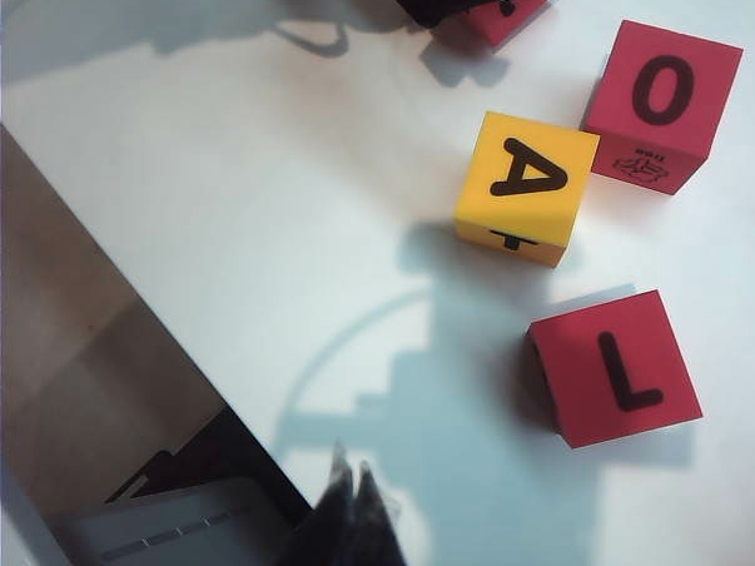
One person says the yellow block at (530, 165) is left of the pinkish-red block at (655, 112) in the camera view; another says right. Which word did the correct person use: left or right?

Left.

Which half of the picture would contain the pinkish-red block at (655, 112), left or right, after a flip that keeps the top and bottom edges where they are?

Left.

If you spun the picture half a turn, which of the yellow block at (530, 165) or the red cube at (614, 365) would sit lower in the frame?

The yellow block.

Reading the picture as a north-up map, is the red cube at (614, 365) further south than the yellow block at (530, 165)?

Yes.

